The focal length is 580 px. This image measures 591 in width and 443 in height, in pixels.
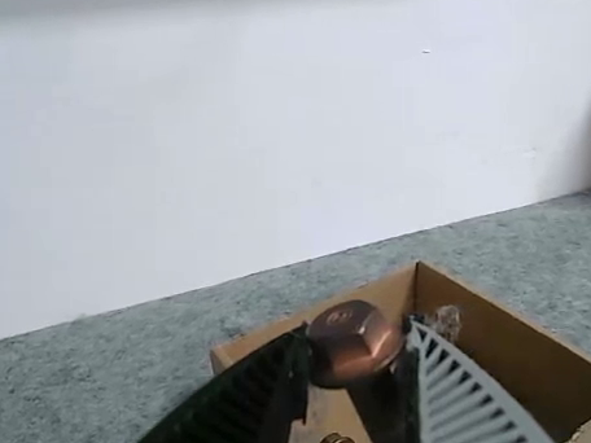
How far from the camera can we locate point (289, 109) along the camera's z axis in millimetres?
447

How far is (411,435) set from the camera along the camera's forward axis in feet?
0.300

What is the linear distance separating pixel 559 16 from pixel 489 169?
14.2cm

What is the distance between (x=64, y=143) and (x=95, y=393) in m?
0.163

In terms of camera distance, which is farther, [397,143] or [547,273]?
[397,143]

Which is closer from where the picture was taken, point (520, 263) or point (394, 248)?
point (520, 263)

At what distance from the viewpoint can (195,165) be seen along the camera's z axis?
1.436 ft

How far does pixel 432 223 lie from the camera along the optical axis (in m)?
0.541

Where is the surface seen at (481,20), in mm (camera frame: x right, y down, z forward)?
(152, -164, 476)

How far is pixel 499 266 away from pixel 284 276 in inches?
7.00

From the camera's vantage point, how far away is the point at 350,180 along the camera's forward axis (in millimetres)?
491

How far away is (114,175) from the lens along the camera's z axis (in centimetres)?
42.0

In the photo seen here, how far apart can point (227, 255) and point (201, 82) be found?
138mm

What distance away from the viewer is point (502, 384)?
0.342 meters

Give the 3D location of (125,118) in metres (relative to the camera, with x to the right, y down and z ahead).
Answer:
(-0.114, -0.069, 0.408)

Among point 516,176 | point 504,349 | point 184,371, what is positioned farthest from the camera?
point 516,176

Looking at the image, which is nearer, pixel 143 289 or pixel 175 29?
pixel 175 29

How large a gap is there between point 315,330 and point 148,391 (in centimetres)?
28.4

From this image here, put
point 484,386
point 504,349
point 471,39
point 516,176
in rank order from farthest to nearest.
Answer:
point 516,176 > point 471,39 > point 504,349 > point 484,386

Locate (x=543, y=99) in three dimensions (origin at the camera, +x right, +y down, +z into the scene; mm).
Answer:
(229, -113, 531)

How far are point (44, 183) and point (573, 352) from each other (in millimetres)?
343

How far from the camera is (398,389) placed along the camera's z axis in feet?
0.357

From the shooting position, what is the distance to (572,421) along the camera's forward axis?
300mm
